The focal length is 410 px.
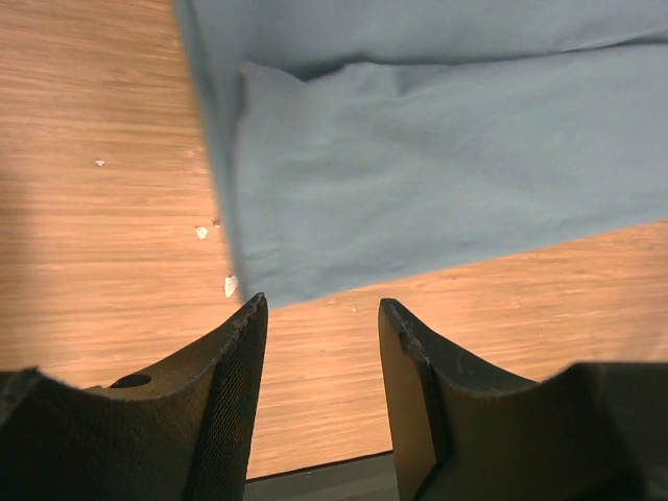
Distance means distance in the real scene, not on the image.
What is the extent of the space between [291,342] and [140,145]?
16.5 centimetres

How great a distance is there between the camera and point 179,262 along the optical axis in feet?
0.761

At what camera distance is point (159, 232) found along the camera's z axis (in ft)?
0.716

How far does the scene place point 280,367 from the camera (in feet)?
0.997

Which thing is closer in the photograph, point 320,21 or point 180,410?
point 180,410

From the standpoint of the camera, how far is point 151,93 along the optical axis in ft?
0.598

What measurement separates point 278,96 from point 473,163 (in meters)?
0.125

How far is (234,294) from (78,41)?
0.492 feet

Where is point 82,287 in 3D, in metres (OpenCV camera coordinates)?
(-0.138, 0.019, 0.223)

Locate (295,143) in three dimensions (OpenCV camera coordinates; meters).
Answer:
(-0.021, -0.057, 0.215)

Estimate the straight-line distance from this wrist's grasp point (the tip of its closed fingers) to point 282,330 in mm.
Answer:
143

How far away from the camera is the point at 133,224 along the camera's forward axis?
212 millimetres

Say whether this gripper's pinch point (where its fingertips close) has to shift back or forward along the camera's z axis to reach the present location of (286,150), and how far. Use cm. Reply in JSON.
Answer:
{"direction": "forward", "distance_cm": 6.6}

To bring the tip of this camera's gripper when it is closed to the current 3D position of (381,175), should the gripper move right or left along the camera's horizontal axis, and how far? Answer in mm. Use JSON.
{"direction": "right", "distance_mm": 30}

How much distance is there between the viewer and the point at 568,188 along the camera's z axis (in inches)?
11.25

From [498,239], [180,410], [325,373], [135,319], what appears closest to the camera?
[180,410]

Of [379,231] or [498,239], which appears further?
[498,239]

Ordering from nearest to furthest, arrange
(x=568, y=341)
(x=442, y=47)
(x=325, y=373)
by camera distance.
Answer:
(x=442, y=47) < (x=325, y=373) < (x=568, y=341)

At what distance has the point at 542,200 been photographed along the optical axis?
28.4cm

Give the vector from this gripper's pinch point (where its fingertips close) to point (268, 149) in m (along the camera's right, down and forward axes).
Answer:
(-0.031, -0.072, 0.063)

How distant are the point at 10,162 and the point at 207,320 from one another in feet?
0.432

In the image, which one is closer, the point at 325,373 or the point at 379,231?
the point at 379,231

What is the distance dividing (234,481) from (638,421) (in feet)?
0.284

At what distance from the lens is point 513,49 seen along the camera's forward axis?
0.714 ft

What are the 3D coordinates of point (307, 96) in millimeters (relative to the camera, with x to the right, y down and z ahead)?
(-14, -78, 203)

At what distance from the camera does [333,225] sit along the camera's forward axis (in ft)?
0.811
